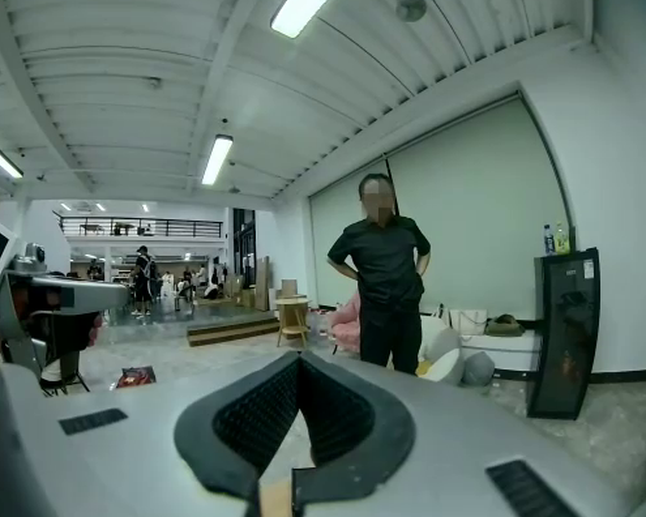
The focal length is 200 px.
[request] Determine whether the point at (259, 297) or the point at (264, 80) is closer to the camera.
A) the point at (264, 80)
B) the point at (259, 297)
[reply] A)
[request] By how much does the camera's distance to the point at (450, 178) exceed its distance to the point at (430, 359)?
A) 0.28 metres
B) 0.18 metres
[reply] A)
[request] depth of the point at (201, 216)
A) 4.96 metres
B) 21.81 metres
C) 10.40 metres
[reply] A)
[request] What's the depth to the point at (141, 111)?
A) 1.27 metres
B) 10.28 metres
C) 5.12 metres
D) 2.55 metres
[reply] A)
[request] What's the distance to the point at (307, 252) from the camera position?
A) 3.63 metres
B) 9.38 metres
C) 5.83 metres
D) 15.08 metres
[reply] A)
